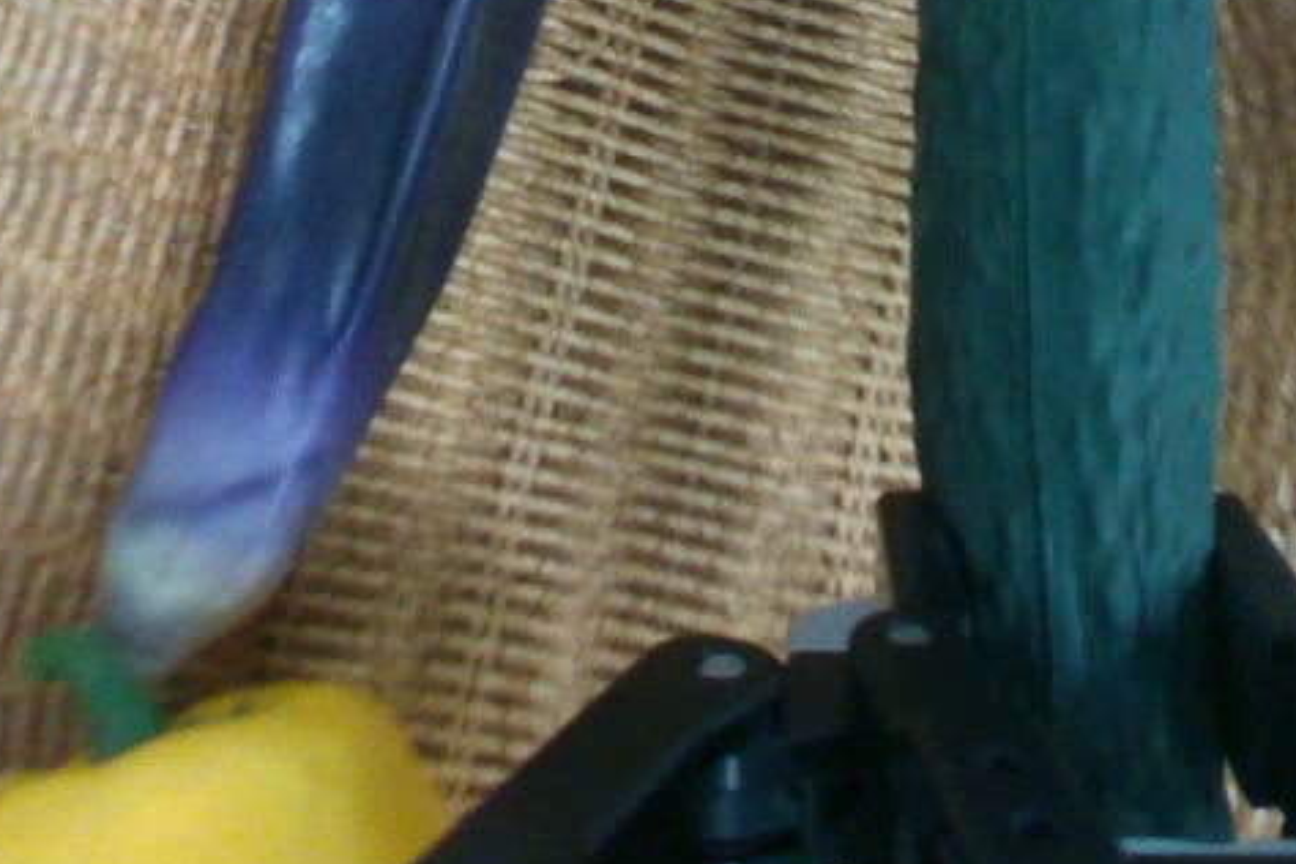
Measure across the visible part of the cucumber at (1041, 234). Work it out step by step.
Real size: about 3.0 cm
Edges: (913, 235), (1217, 234)
Apparent size = sqrt((1217 - 913)^2 + (235 - 234)^2) = 304 px
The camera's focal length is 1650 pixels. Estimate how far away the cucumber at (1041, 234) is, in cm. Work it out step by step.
Depth = focal length * real size / apparent size = 1650 * 3.0 / 304 = 16.3 cm
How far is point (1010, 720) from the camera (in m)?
0.118
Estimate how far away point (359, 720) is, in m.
0.238
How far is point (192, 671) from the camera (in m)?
0.281
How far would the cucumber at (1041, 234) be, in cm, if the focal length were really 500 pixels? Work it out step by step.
Depth = focal length * real size / apparent size = 500 * 3.0 / 304 = 4.9 cm
